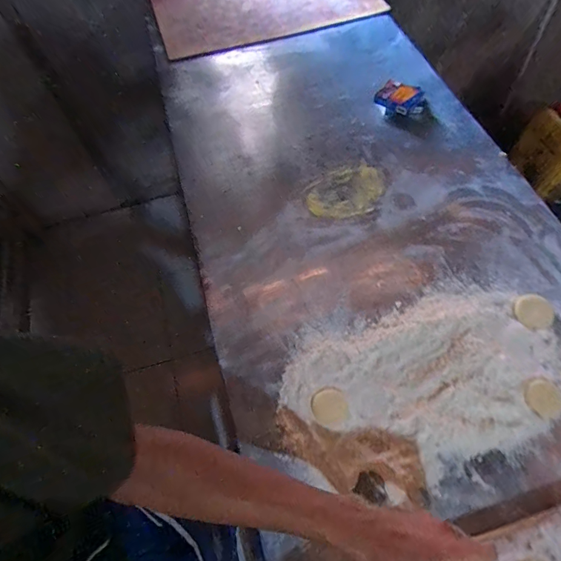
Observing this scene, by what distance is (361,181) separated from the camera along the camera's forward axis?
72.2 cm

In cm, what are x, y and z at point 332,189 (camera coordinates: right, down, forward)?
(10.0, -17.4, 71.5)

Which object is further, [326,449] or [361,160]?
[361,160]

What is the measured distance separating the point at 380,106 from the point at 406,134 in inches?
3.40

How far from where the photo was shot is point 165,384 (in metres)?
0.539

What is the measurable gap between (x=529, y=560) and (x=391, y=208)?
20.95 inches

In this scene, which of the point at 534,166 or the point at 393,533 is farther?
the point at 534,166

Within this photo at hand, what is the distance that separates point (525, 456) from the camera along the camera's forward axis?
492mm

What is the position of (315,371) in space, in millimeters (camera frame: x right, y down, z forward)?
(52, 133, 545)

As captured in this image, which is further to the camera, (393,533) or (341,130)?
(341,130)

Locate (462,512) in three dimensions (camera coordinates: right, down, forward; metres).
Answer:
(0.227, 0.290, 0.464)

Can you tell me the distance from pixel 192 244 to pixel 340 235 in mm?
264

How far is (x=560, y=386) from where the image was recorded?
1.758ft

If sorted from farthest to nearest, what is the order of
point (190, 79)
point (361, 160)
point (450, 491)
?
1. point (190, 79)
2. point (361, 160)
3. point (450, 491)

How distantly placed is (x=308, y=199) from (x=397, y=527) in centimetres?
52.8

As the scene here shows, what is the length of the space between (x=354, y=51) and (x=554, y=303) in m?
0.775

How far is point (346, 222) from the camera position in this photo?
2.238 ft

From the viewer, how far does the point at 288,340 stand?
1.905 ft

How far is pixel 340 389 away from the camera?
0.533 meters

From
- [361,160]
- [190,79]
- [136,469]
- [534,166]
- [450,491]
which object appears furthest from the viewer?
[534,166]

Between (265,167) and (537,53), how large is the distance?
1.819 meters

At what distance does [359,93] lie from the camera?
85.8 cm

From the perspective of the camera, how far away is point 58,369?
1.095 ft
